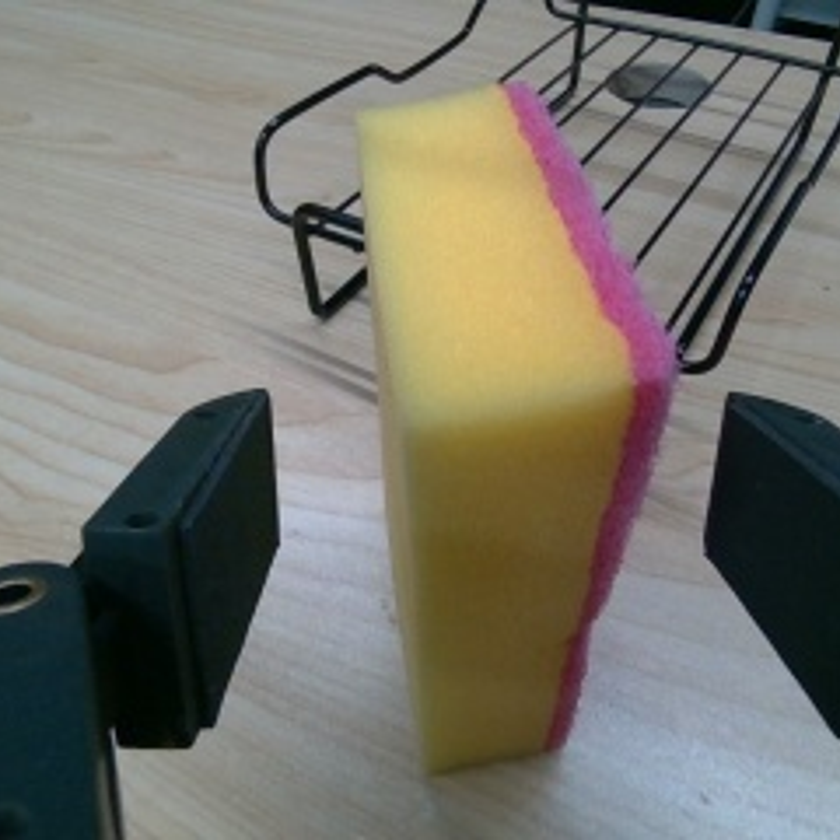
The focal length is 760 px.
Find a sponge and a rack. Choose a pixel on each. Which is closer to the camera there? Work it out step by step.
Sponge: at (523, 344), depth ≈ 8.1 cm
Rack: at (705, 117), depth ≈ 33.9 cm
Depths: 8.1 < 33.9
Answer: sponge
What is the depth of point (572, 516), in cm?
9.2
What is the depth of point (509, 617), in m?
0.109
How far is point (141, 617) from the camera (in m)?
0.070
